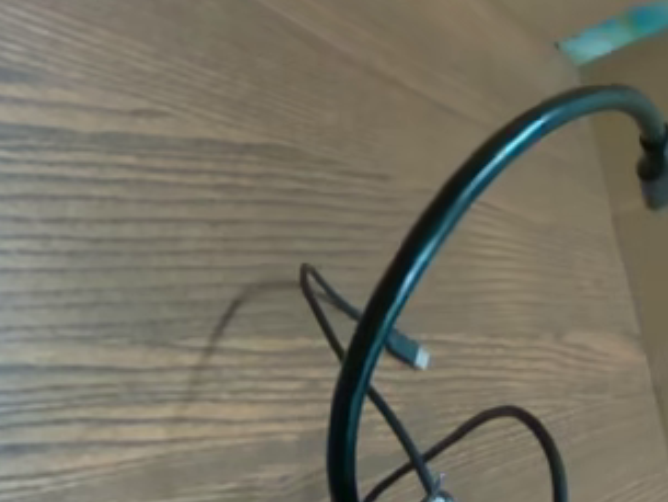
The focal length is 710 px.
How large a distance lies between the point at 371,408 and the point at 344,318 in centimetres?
5.8

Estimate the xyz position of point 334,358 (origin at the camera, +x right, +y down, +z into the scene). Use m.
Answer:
(0.001, 0.064, 0.423)

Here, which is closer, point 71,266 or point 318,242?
point 71,266

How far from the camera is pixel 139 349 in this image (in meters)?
0.33

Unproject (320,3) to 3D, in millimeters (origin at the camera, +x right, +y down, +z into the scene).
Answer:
(-8, -175, 523)

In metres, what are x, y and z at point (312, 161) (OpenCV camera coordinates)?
(-0.013, -0.057, 0.464)

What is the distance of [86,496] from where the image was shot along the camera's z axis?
289 millimetres

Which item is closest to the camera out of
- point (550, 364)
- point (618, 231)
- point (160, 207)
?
point (160, 207)

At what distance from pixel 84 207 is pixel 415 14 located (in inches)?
15.70

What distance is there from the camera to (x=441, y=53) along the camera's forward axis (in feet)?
2.14

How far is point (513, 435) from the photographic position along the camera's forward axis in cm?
55.9

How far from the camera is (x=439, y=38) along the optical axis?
657 millimetres

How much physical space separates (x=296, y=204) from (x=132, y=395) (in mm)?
166

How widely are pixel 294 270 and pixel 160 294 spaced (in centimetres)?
9.6

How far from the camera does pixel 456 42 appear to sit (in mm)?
684

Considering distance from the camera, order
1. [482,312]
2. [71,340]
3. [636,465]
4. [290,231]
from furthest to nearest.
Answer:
[636,465] → [482,312] → [290,231] → [71,340]

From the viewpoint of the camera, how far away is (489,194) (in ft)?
2.13

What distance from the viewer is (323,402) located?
1.333ft

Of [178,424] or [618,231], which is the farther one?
[618,231]

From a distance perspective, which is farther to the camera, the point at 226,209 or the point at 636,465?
the point at 636,465

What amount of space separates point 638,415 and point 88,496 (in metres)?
0.68

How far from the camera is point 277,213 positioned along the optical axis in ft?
1.39

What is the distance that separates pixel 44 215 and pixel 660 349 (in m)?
0.78
